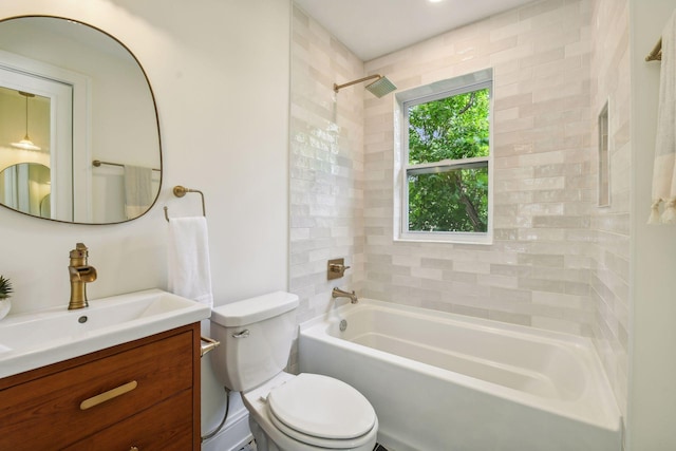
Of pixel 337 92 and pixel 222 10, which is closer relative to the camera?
pixel 222 10

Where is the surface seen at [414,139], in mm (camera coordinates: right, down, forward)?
(681, -761, 2645)

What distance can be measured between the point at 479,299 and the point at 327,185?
1395 mm

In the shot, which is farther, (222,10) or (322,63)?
(322,63)

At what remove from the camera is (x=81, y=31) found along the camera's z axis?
1137 millimetres

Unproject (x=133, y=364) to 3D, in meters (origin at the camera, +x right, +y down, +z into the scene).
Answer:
(-0.61, 0.41, 0.88)

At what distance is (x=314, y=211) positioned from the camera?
217 centimetres

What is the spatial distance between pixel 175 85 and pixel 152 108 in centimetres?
18

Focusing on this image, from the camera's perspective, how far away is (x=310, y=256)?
2.15 meters

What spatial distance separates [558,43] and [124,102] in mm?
2472

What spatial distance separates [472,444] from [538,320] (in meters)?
0.99

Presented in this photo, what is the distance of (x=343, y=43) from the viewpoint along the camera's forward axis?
244cm

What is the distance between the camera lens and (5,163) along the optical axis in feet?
3.19

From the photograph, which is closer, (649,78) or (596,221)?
(649,78)

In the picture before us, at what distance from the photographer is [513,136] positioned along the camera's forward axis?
2045 mm

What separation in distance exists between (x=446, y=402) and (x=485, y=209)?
4.64 feet

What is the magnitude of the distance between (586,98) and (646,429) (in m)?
1.74

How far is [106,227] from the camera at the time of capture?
3.94 ft

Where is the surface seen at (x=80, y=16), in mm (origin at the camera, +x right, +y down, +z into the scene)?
(-980, -797, 1132)

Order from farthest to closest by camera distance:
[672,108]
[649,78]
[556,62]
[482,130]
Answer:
[482,130] > [556,62] > [649,78] > [672,108]

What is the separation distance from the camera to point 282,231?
1.96 metres

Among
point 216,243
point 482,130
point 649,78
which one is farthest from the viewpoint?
point 482,130

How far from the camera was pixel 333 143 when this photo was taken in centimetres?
234
